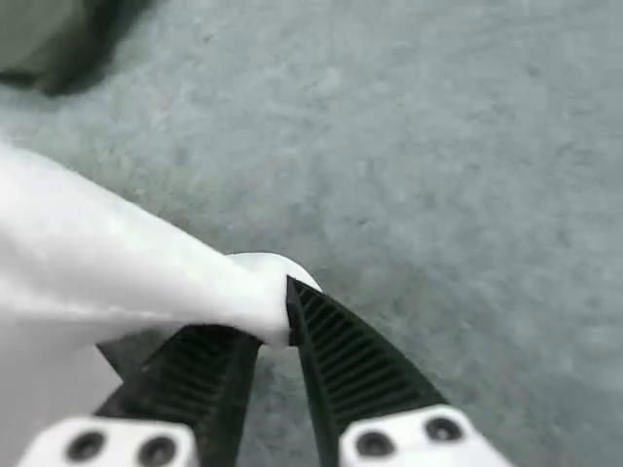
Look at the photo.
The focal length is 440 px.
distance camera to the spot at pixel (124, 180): 9.3 in
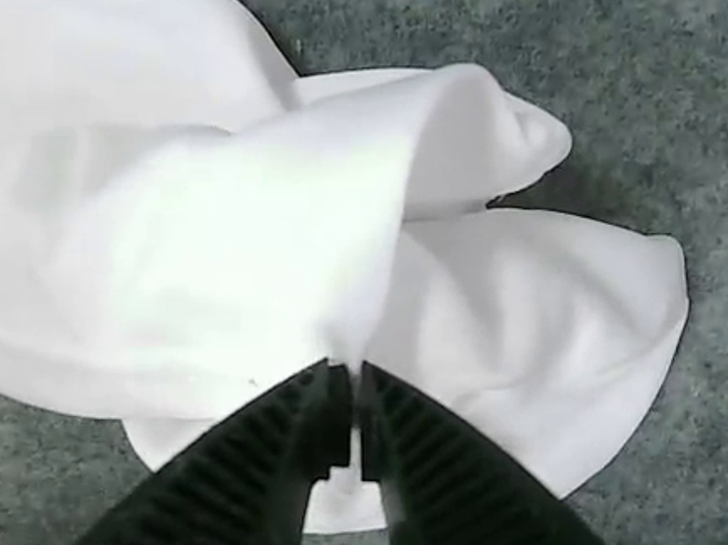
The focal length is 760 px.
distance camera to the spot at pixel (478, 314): 6.2 in
